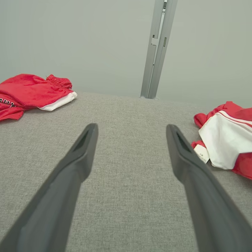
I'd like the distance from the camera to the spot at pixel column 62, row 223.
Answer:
approx. 6.2 centimetres
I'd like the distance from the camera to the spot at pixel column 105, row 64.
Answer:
approx. 71.7 centimetres
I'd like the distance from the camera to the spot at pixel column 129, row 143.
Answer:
approx. 28.7 centimetres
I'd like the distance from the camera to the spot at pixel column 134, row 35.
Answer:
approx. 65.4 centimetres
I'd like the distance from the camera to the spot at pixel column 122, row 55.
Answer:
approx. 69.5 centimetres
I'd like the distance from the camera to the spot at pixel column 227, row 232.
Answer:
approx. 5.1 centimetres
